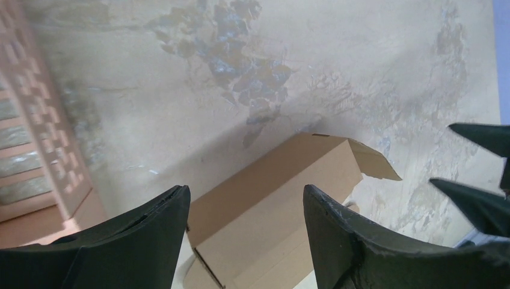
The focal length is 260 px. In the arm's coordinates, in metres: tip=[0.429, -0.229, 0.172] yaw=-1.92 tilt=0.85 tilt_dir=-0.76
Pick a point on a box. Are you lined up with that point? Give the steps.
Box: at (246, 227)
Spot straight below the gripper: (193, 159)
Gap right in the image: about 0.028 m
Gap up in the image: about -0.050 m
Image right, in the arm's axes = (cos(yaw), sin(yaw)) = (cos(-1.92), sin(-1.92)) = (-0.342, -0.940)
Image up, in the arm's axes = (-sin(yaw), cos(yaw)) = (0.940, -0.342)
Move = gap right * image right + gap up * image up = 0.028 * (-0.342, -0.940) + (-0.050) * (0.940, -0.342) = (-0.057, -0.009) m
Target = tip + move = (0.429, -0.229) + (-0.057, -0.009) = (0.372, -0.238) m
Distance to move = sqrt((-0.057)^2 + (-0.009)^2) = 0.058 m
Lined up (within 0.02 m)? 0.058 >= 0.02, so no
